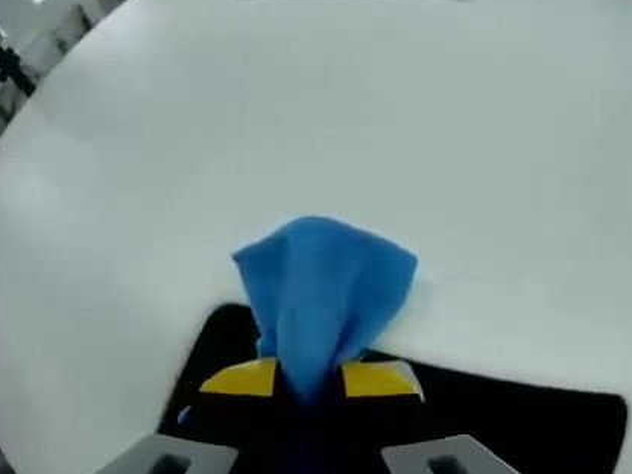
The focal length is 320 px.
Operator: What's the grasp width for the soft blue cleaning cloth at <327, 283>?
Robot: 5.7 cm.
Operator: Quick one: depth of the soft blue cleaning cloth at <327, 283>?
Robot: 10.6 cm.
